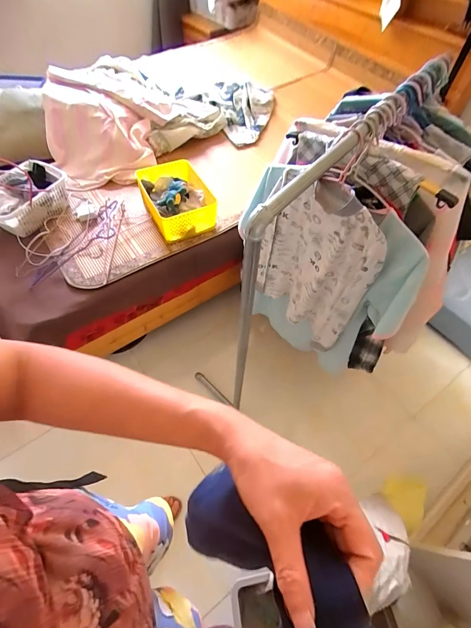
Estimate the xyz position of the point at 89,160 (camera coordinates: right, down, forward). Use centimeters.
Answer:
(-54.6, -57.3, 115.9)

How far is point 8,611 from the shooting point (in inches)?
7.01

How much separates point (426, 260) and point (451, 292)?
3.069 feet

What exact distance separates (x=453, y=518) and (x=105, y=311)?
1276mm

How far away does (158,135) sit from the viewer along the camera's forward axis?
127.3 cm

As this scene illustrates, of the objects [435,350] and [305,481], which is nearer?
[305,481]

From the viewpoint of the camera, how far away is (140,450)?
3.682ft

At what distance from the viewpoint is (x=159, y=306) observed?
1.179 metres

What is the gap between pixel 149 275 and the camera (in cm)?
102.2

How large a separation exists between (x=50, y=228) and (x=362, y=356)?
112.9 centimetres

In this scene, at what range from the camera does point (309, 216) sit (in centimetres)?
70.6

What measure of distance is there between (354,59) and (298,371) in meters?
1.495

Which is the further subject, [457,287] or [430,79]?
[457,287]

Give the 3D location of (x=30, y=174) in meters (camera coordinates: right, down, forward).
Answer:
(-0.693, -0.470, 1.048)

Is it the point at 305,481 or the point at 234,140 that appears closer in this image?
the point at 305,481

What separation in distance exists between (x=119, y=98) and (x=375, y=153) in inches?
41.63

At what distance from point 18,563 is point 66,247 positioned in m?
1.008

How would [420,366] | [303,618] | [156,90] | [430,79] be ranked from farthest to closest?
1. [156,90]
2. [420,366]
3. [430,79]
4. [303,618]

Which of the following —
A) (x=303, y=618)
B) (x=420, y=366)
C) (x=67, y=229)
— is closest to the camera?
(x=303, y=618)

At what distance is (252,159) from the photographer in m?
1.291

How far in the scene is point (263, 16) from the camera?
1702 millimetres

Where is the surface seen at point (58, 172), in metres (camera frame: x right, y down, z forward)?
(-0.608, -0.488, 1.069)

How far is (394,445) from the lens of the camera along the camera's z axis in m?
1.236
